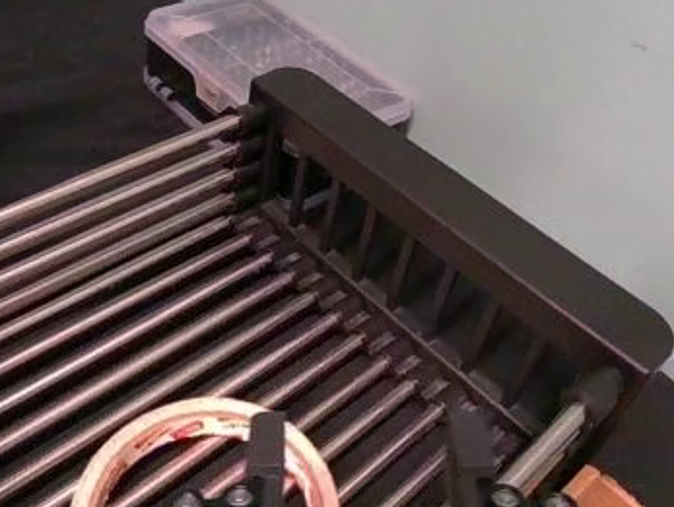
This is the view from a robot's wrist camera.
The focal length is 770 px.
The camera's distance to the point at column 28, row 70 comes out to 0.49 metres.
The point at column 100, row 218 is at a depth of 0.33 metres.
From where the picture was taken, the point at column 0, row 307 is about 0.32 metres away.
A string stretched from the point at column 544, row 418 to the point at column 533, row 14 would measure 0.19 metres.
By my estimate, the point at column 544, row 418 is 0.32 metres from the camera.
